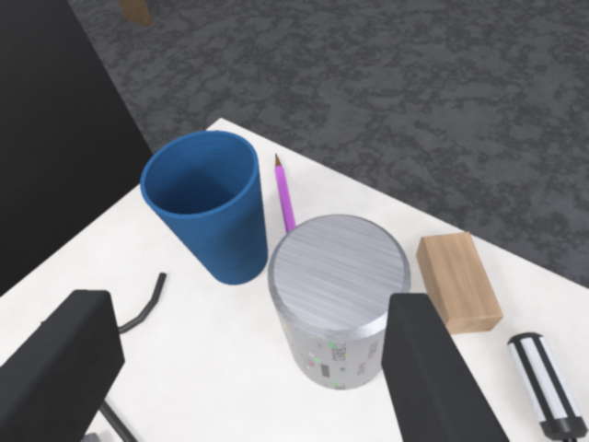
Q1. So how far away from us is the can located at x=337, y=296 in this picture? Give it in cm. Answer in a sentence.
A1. Looking through the camera, the can located at x=337, y=296 is about 18.2 centimeters away.

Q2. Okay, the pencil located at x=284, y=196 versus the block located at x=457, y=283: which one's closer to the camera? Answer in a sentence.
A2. Between the pencil located at x=284, y=196 and the block located at x=457, y=283, the one more in the foreground is the block.

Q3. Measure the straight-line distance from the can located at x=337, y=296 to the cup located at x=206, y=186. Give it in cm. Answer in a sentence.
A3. The actual distance between the can located at x=337, y=296 and the cup located at x=206, y=186 is close to 15.9 centimeters.

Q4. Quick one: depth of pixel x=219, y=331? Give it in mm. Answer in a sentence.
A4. The camera sees pixel x=219, y=331 at a depth of 293 millimeters.

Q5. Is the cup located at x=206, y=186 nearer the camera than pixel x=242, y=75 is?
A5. yes

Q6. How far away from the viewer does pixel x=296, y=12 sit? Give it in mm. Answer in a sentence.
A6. In this image, the depth of pixel x=296, y=12 is roughly 2259 millimeters.

